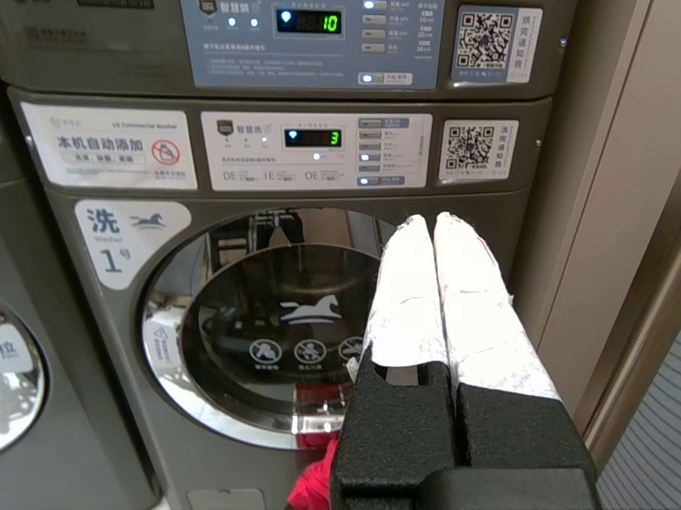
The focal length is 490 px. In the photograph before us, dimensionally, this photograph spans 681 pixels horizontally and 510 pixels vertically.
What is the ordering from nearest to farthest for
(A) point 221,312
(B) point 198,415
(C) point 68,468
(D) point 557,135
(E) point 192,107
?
(E) point 192,107, (D) point 557,135, (A) point 221,312, (B) point 198,415, (C) point 68,468

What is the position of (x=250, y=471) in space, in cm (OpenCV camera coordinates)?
(-18.1, 43.9, 102.5)

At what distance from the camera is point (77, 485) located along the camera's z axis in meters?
1.061

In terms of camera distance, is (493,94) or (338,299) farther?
(338,299)

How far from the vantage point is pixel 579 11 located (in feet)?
1.950

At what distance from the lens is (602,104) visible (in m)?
0.591

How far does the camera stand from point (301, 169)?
63.7cm

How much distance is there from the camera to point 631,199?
658mm

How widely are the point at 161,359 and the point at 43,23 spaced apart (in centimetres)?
50.6

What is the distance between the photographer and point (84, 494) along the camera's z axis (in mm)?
1081

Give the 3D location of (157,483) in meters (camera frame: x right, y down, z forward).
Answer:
(-0.411, 0.520, 1.164)

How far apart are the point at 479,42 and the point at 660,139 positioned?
28.0cm

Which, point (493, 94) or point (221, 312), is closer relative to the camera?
point (493, 94)

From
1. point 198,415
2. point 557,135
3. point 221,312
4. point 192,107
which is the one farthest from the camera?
point 198,415

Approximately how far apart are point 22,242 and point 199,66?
1.284ft

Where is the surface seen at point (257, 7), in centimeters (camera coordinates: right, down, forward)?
(-8.7, -26.1, 52.6)

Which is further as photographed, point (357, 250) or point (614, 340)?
point (614, 340)

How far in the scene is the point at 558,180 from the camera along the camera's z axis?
699mm

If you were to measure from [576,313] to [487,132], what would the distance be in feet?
1.224

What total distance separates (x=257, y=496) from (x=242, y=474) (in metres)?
0.090

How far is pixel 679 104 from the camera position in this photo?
1.886ft

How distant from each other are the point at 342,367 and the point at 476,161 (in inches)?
17.08

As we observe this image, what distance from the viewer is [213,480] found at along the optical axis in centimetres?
105.2
